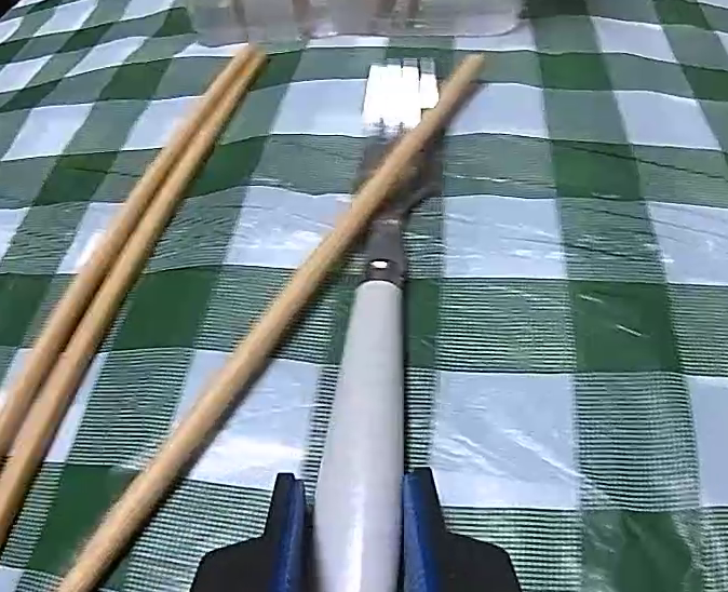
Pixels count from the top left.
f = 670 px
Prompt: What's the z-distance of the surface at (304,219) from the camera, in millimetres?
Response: roughly 183 mm

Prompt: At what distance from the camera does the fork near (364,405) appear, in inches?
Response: roughly 5.3 in

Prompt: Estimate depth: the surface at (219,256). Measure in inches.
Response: roughly 7.0 in

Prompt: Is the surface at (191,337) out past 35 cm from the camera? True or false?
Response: false

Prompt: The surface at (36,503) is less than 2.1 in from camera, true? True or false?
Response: false

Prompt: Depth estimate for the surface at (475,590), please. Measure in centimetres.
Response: roughly 8.7 cm

